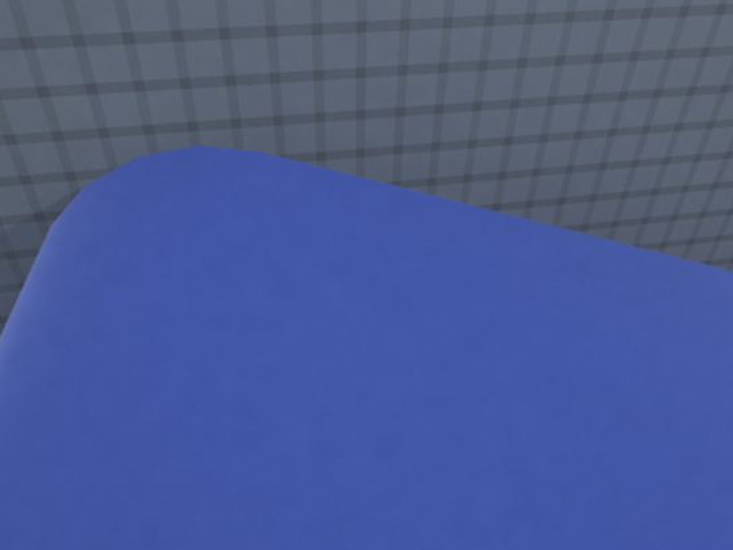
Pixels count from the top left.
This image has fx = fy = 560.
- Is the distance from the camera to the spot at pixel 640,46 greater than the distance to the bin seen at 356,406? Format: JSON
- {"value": true}
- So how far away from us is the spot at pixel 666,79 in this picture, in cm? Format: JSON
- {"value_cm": 13.0}
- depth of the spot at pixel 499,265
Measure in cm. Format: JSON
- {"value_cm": 11.5}
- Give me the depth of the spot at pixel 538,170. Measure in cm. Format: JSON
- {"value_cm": 13.7}
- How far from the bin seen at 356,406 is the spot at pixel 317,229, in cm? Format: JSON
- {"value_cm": 4.1}
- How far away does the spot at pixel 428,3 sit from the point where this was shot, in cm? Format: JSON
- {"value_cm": 10.9}
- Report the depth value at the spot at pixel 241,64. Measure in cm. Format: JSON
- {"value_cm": 10.8}
